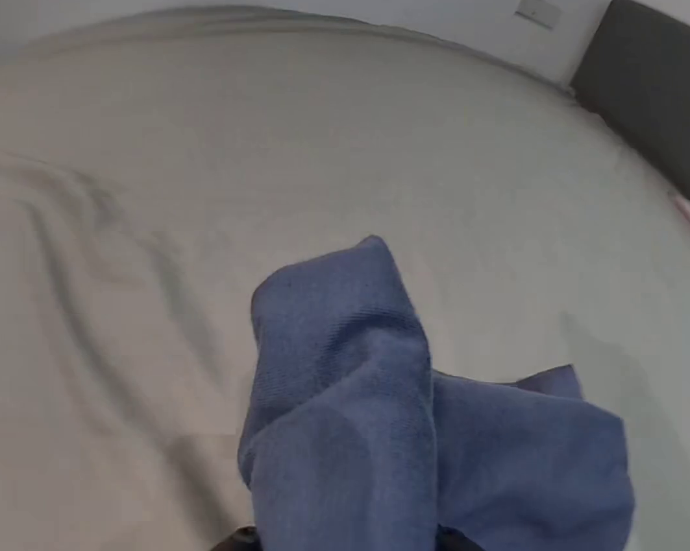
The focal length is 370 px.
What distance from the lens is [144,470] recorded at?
141 mm

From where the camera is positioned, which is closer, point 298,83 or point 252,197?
point 252,197

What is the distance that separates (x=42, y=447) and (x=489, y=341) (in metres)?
0.282

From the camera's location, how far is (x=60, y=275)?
210 mm

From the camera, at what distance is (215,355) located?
0.192m

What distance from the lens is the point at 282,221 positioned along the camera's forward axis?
0.278m

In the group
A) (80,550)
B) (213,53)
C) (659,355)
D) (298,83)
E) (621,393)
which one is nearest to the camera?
(80,550)

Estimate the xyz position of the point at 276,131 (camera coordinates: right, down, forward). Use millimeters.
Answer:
(-72, -157, 379)

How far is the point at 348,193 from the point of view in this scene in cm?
32.0

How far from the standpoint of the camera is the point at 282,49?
0.636 meters

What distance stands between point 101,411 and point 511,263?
31.9 cm

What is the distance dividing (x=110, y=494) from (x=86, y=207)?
0.232m

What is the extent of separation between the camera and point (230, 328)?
0.206 m

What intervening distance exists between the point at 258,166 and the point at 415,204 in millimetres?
145

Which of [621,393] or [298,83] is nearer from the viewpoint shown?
[621,393]

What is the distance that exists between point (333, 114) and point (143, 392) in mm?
385

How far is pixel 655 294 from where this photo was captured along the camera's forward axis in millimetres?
346

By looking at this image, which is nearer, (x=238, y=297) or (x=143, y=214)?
(x=238, y=297)

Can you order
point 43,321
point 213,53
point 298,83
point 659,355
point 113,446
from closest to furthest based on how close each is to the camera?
point 113,446 < point 43,321 < point 659,355 < point 298,83 < point 213,53

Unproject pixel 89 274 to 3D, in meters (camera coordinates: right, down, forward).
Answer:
(-0.173, -0.009, 0.215)

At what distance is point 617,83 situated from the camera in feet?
3.182

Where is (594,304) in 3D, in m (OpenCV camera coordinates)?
(0.233, 0.017, 0.295)

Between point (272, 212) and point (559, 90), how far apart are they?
1.369 meters
